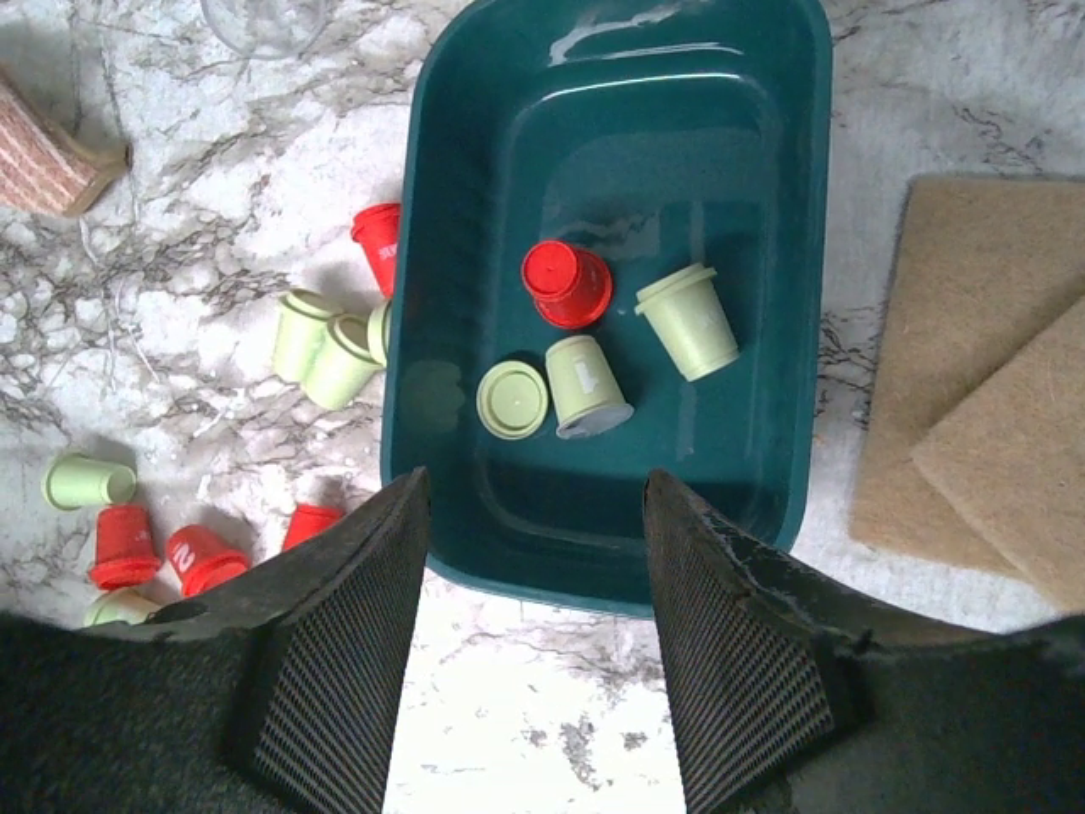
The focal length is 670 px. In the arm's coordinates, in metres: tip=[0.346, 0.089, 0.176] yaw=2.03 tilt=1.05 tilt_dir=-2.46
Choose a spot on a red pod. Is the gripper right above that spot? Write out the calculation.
Red pod: pixel (567, 278)
Going straight down, the gripper lands at: (661, 494)
Offset right in the picture ≈ -0.026 m
Offset up in the picture ≈ 0.087 m
Picture right, in the arm's axes = (cos(yaw), sin(yaw)) = (cos(2.03), sin(2.03)) = (-0.443, 0.896)
Picture up, in the arm's axes = (-sin(yaw), cos(yaw)) = (-0.896, -0.443)
Move = offset right * picture right + offset up * picture up = -0.026 * (-0.443, 0.896) + 0.087 * (-0.896, -0.443) = (-0.066, -0.062) m
Goal = tip + move = (0.346, 0.089) + (-0.066, -0.062) = (0.280, 0.027) m
Distance to move = sqrt((-0.066)^2 + (-0.062)^2) = 0.091 m
Lined up (within 0.02 m)? 0.091 >= 0.02, so no
